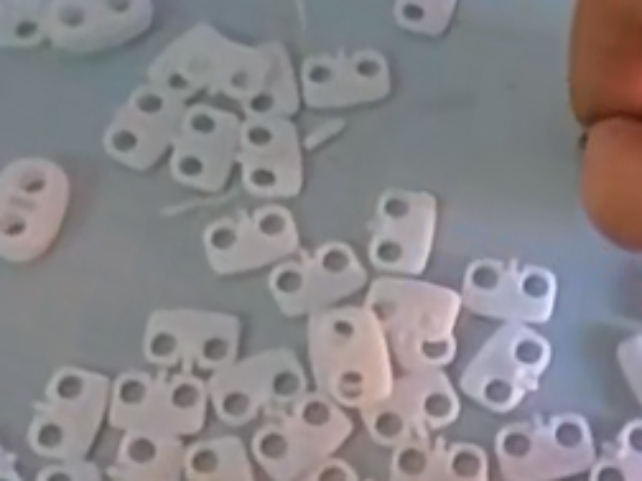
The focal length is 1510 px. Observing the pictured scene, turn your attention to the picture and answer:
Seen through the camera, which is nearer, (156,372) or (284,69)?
(156,372)

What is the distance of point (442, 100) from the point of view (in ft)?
1.04

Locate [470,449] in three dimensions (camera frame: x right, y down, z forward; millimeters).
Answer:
(28, 39, 280)

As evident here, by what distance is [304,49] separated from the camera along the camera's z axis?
1.060 ft

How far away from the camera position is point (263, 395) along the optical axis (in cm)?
28.8

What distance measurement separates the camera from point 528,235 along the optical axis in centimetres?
30.0

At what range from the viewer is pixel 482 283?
0.29 m

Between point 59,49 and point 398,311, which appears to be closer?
point 398,311

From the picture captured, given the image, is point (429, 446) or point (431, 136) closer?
point (429, 446)

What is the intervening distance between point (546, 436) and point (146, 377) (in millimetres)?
77

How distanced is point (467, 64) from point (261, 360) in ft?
0.26

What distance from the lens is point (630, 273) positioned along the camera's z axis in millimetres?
294

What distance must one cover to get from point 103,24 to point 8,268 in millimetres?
58

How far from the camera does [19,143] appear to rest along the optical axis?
12.35 inches

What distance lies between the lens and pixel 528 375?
0.940ft

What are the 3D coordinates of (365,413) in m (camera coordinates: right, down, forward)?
(0.008, 0.033, 0.284)

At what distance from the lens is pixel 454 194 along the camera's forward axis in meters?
0.31

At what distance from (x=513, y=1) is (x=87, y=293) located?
0.11 meters

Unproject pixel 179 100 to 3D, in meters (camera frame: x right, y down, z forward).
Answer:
(-0.029, -0.029, 0.318)

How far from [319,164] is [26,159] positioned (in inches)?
2.30

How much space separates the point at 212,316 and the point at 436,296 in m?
0.04
